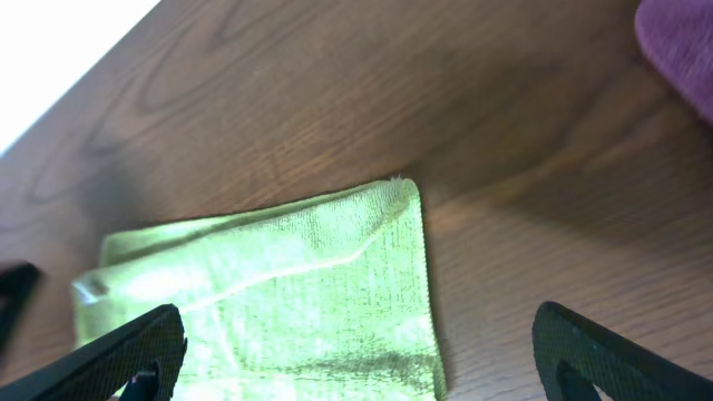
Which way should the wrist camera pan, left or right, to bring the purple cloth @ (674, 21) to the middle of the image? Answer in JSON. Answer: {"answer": "right"}
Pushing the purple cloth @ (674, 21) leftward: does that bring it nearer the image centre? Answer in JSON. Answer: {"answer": "yes"}
